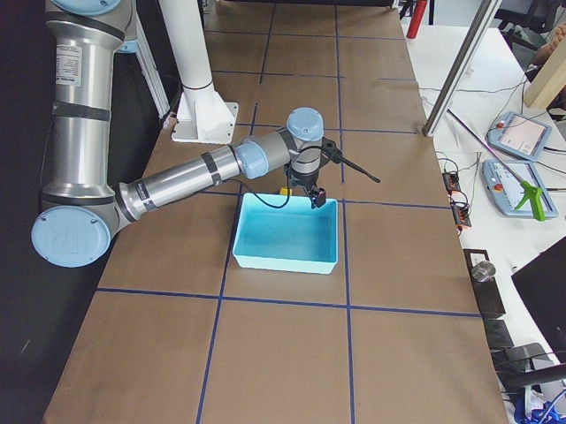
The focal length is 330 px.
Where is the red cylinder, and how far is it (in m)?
(417, 12), 2.009 m
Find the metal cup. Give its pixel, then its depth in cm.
(483, 271), 108.3 cm
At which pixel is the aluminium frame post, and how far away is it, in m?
(483, 18), 1.029 m
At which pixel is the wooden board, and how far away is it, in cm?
(543, 89), 164.6 cm
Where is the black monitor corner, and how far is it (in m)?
(540, 284), 0.907 m
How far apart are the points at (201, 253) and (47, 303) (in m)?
0.46
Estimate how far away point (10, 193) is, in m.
0.77
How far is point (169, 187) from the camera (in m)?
0.75
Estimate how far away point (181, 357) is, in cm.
92.6
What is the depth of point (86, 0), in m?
0.50
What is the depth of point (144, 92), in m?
1.41
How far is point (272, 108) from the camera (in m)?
1.55
